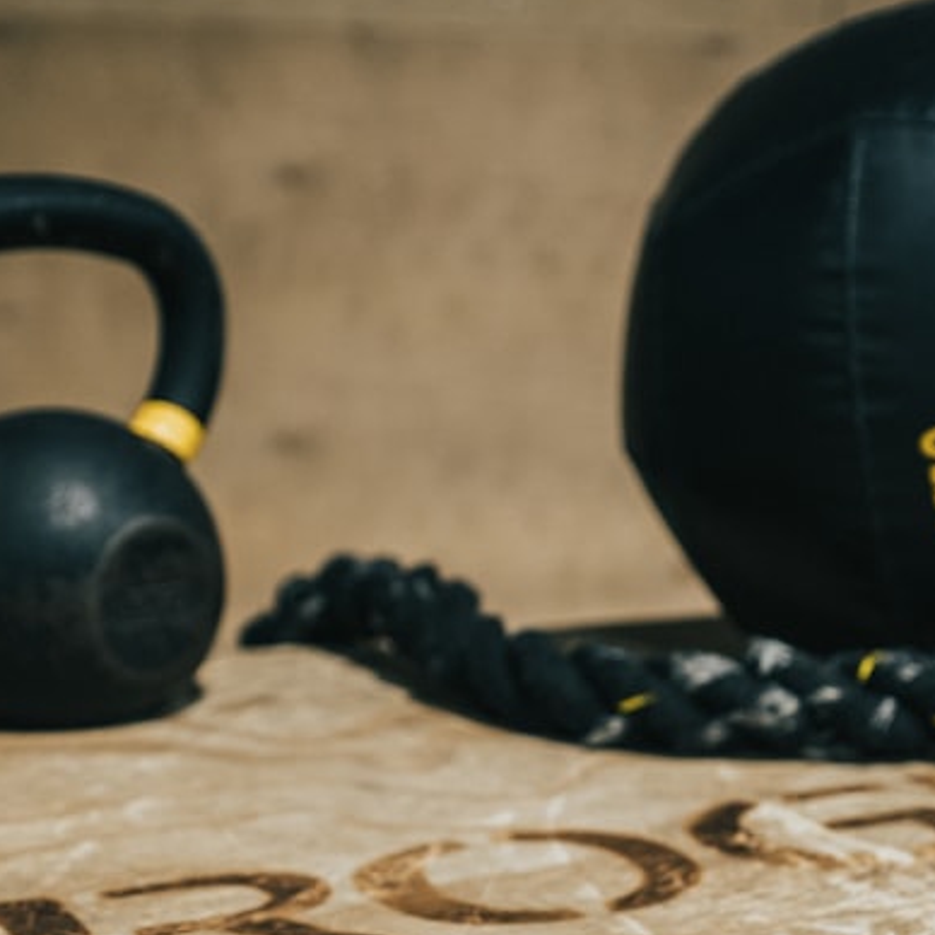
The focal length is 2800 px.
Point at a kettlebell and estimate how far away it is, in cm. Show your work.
Position in the image: (44, 492)
Edge pixels: (15, 174), (63, 724)
Apparent size = √((63 - 15)² + (724 - 174)²) = 552 px
Actual size ≈ 23.8 cm
Depth = focal length × actual size / apparent size = 2800 × 23.8 / 552 = 120.7 cm
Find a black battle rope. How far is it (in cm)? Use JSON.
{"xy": [832, 683], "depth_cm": 120.9}
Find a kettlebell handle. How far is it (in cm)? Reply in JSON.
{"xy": [1, 227], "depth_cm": 122.3}
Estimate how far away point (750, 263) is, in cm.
128.9
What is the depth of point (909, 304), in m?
1.246
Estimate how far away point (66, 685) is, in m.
1.211
